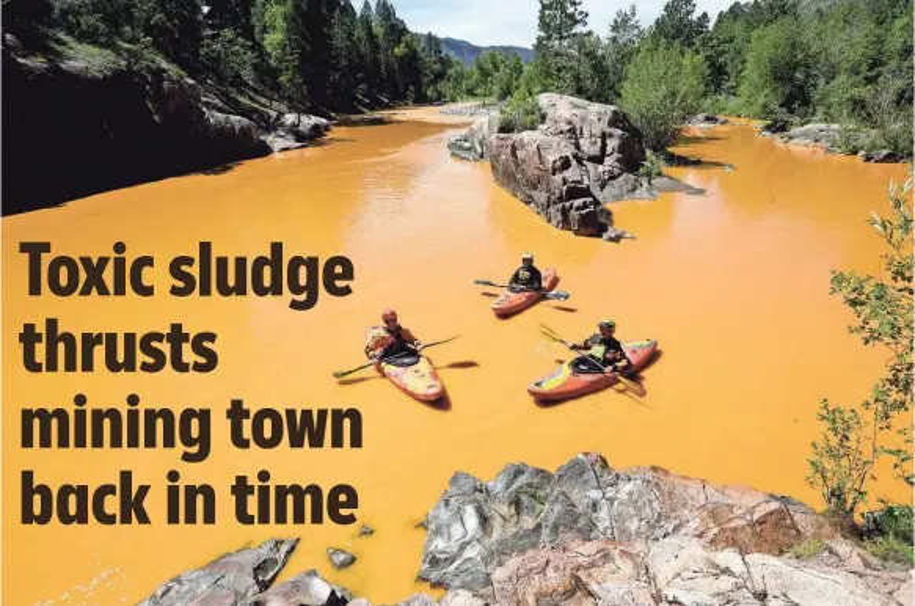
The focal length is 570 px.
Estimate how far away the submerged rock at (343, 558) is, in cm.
643.4
